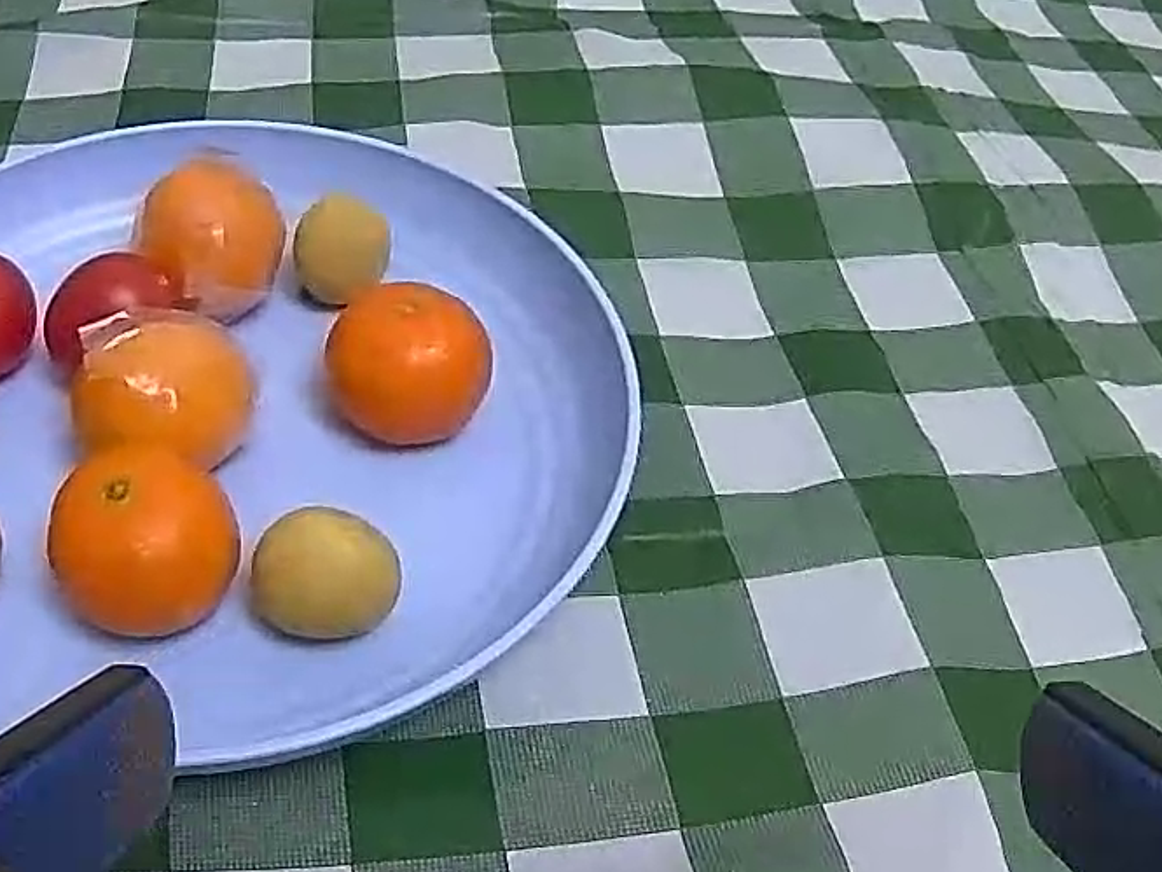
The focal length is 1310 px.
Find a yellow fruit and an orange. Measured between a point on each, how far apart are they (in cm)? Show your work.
Yellow fruit: pixel (324, 567), depth ≈ 24.4 cm
Orange: pixel (138, 528), depth ≈ 23.4 cm
Offset in the image plane ≈ 3.5 cm
Depth offset = 24.4 − 23.4 = 1.0 cm
Distance = √(offset in the image plane² + depth offset²) = √(3.5² + 1.0²) = 3.6 cm
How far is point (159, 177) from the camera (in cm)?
31.0
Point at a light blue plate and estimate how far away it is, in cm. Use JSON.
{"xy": [498, 512], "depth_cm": 28.1}
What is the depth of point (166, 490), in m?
0.238
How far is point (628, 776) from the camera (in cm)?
24.2
